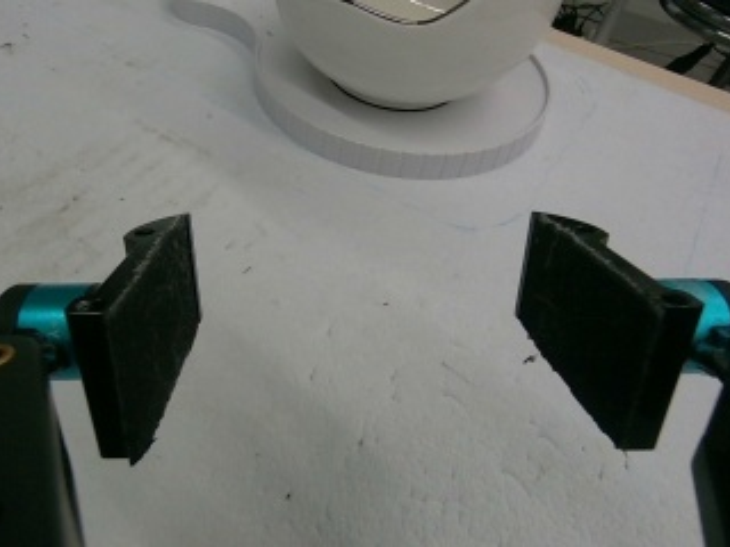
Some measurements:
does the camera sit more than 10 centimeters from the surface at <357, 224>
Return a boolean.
True
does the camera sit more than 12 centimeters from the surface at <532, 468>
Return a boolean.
True
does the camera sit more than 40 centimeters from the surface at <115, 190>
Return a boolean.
False
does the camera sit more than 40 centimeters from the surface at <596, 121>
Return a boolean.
False
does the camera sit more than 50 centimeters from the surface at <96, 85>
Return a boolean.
False
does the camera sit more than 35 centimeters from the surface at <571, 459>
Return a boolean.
False
